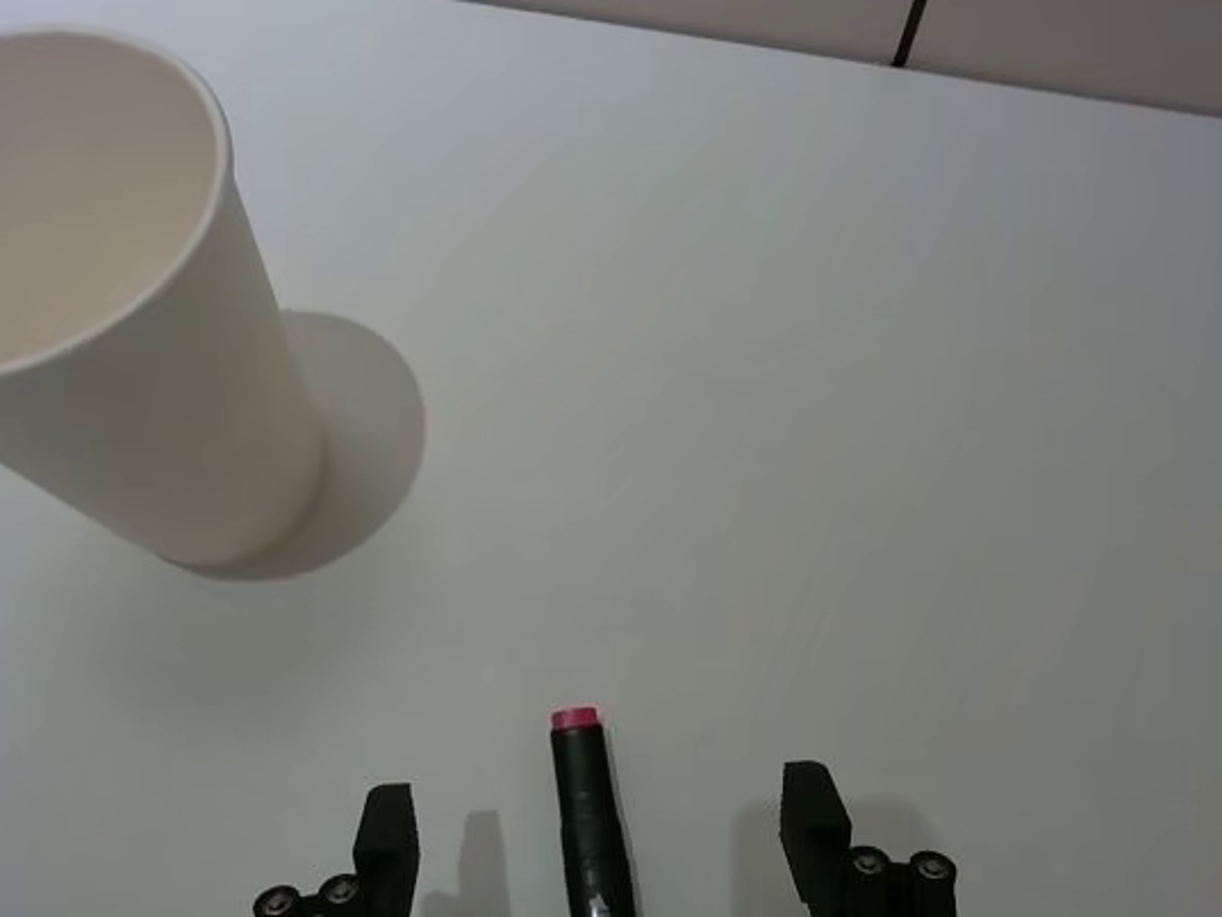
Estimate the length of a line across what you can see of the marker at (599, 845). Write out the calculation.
Physical size ~ 1.4 cm
Edge pixels: (563, 851), (621, 843)
Apparent size = sqrt((621 - 563)**2 + (851 - 843)**2) = 59 px
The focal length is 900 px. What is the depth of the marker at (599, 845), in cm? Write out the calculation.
Distance = focal length * physical size / apparent size = 900 * 1.4 / 59 = 21.4 cm
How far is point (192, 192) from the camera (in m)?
0.21
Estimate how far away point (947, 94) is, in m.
0.34
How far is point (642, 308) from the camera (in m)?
0.30
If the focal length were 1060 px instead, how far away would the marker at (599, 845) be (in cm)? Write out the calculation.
Distance = focal length * physical size / apparent size = 1060 * 1.4 / 59 = 25.2 cm
